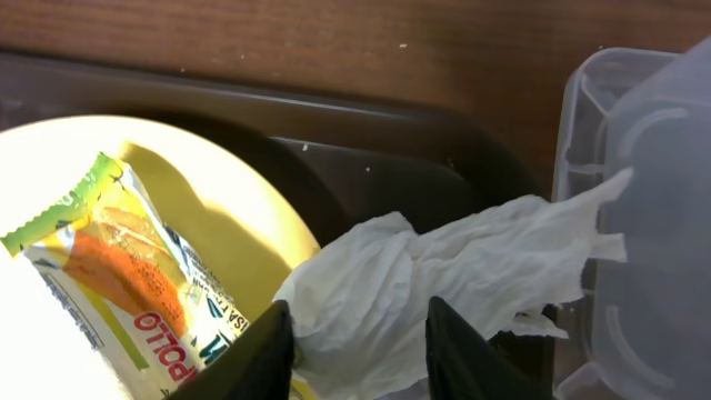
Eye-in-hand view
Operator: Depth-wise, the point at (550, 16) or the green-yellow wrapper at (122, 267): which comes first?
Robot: the green-yellow wrapper at (122, 267)
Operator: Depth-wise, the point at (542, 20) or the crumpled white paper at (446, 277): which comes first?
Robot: the crumpled white paper at (446, 277)
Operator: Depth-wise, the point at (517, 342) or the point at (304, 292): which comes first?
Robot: the point at (304, 292)
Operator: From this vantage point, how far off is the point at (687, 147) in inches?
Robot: around 5.4 in
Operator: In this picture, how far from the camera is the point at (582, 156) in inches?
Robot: around 5.4 in
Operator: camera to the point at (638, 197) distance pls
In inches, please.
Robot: around 5.2 in
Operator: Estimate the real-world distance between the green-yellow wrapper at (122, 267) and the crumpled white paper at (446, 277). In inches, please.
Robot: around 4.3 in
